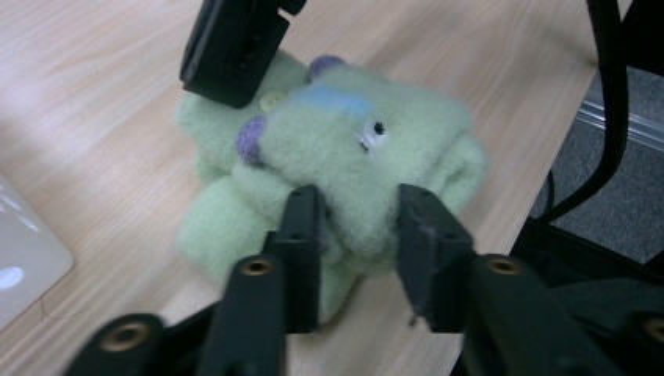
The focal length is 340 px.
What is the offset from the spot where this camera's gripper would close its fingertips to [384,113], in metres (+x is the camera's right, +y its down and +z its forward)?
(0.009, -0.034, 0.007)

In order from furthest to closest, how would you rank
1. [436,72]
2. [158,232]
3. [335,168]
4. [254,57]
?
[436,72] > [158,232] > [254,57] > [335,168]

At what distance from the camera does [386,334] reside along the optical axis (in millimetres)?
124

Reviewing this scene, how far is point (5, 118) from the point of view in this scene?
182 mm

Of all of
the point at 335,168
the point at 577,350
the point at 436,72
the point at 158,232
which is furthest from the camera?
the point at 436,72

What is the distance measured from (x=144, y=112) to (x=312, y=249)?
15.5cm

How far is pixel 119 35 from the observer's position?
0.707ft

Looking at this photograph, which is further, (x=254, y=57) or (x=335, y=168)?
(x=254, y=57)

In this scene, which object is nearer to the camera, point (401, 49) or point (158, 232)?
point (158, 232)

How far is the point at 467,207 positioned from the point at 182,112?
0.126m

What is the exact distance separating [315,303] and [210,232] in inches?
2.34

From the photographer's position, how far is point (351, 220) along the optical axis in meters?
0.091

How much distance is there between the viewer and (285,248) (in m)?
0.073

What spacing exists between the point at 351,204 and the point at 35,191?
159 millimetres

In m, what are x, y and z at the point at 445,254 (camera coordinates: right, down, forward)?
(0.024, 0.014, 0.073)

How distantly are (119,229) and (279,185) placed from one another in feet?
0.309

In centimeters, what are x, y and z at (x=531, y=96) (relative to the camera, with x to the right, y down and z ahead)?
(10.7, -4.9, 18.1)

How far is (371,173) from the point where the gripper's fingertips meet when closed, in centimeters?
2.1

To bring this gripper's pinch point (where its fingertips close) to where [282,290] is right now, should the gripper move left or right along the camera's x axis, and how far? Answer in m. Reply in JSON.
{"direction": "left", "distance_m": 0.019}

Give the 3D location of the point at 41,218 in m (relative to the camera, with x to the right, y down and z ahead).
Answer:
(-0.128, 0.013, 0.148)

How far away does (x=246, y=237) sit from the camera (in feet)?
0.329

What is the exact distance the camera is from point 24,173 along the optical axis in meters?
0.163

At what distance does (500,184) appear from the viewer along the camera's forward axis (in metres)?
0.155

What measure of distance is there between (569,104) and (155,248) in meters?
0.214

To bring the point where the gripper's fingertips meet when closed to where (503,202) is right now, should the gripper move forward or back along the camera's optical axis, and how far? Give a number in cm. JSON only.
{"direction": "forward", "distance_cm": 3.7}

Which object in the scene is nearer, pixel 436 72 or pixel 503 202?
pixel 503 202

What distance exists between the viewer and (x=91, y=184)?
0.160 metres
